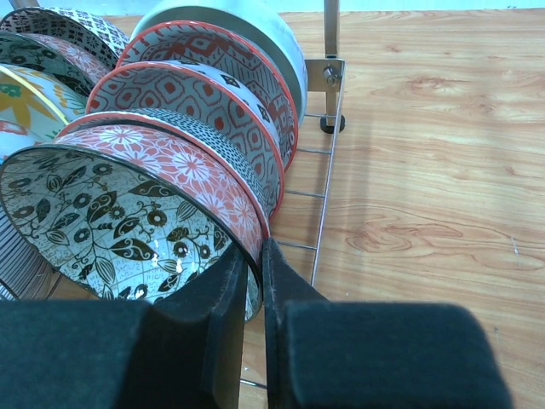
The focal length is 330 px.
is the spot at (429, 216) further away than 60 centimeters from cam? no
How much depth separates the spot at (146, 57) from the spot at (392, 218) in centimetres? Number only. 6.4
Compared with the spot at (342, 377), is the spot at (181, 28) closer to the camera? no
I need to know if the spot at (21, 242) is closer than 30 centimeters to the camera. yes
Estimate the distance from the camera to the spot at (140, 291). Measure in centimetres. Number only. 17.5
